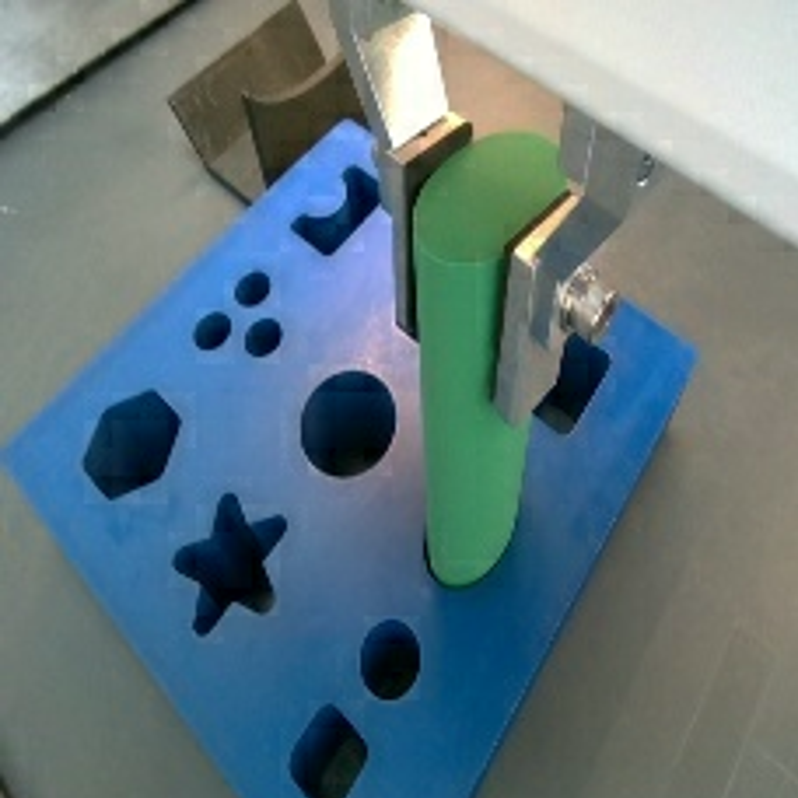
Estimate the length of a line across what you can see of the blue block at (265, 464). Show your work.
True size ≈ 23.0 cm
Endpoints: (101, 358), (547, 648)
Size in pixels = √((547 − 101)² + (648 − 358)²) = 532 px
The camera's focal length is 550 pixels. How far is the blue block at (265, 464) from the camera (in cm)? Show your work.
Distance from the camera = focal length × true size / size in pixels = 550 × 23.0 / 532 = 23.8 cm
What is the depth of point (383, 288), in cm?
27.8
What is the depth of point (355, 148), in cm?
32.2
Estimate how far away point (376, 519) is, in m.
0.23
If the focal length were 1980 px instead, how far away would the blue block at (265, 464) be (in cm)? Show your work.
Distance from the camera = focal length × true size / size in pixels = 1980 × 23.0 / 532 = 85.6 cm
